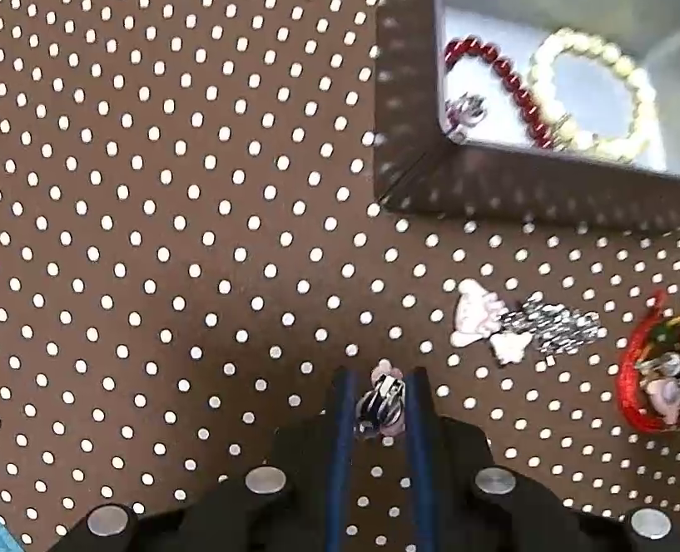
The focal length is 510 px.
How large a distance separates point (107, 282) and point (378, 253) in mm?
92

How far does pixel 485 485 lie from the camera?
0.259 feet

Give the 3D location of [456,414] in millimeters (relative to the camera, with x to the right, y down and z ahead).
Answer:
(40, 49, 172)

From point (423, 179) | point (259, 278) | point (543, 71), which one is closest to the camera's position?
point (423, 179)

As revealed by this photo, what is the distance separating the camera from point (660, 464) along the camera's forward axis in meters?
0.184

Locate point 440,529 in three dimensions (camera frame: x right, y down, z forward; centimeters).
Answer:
(1.5, 4.1, 7.4)

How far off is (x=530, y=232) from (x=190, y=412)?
0.454ft

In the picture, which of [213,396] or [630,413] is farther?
[630,413]

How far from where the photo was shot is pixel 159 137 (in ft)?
0.544

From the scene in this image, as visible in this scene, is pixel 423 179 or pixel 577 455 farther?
pixel 577 455

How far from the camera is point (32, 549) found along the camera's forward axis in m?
0.141

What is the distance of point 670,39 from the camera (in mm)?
181

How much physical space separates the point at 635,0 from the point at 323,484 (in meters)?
0.204

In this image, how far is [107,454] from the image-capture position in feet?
0.494

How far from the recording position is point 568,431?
0.586 feet

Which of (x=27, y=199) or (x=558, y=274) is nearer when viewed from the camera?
(x=27, y=199)

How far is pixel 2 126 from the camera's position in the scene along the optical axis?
15.7 cm

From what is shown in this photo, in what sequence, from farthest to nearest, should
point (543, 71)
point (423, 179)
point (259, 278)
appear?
point (543, 71) → point (259, 278) → point (423, 179)

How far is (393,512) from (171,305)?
102mm

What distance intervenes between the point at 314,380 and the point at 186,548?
100 millimetres

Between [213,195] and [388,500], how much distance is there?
119mm

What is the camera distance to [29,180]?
0.158m

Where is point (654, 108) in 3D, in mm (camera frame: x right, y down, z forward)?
(149, -80, 203)
